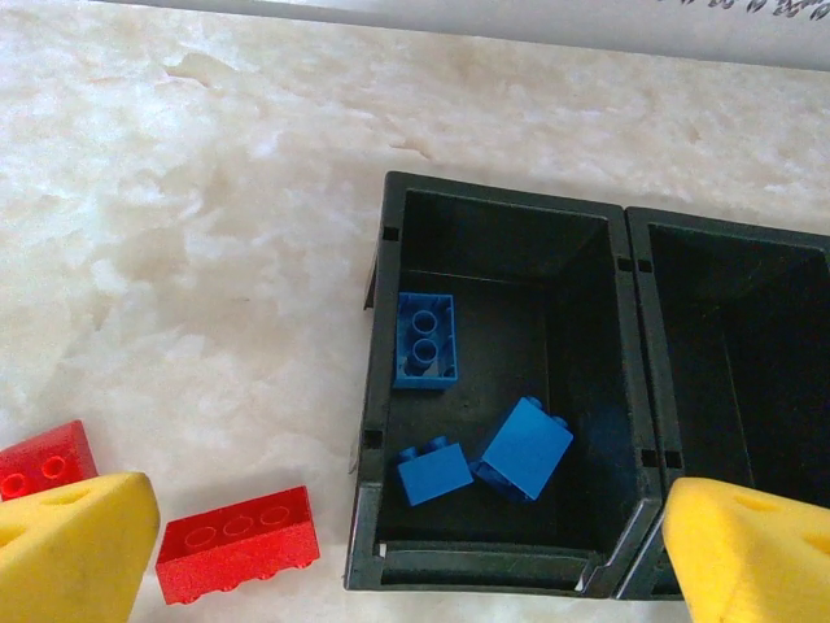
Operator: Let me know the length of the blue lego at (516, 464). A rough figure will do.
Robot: 5 centimeters.
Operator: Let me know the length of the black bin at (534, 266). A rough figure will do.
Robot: 18 centimeters.
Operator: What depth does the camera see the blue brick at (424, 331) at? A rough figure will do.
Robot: 27 centimeters.
